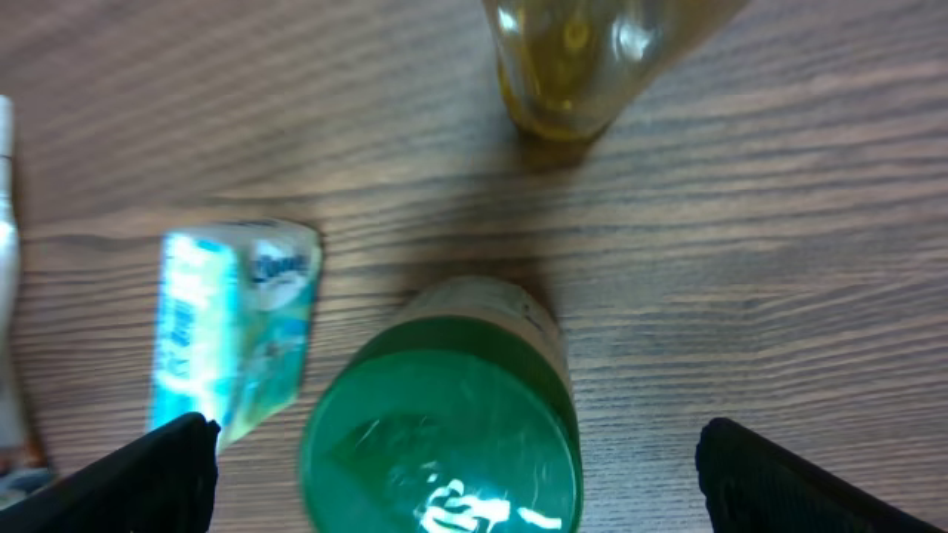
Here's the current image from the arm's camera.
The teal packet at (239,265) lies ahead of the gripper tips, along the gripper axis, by 5.5 centimeters.
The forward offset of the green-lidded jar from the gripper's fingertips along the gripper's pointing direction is 0.7 centimeters.
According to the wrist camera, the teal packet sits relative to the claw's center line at 1.2 centimeters up.
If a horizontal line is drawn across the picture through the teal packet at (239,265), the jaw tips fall below it.
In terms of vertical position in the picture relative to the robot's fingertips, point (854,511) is further down.
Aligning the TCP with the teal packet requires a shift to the left.
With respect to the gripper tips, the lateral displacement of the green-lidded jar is 0.7 centimeters left.
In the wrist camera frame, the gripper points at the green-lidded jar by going down.
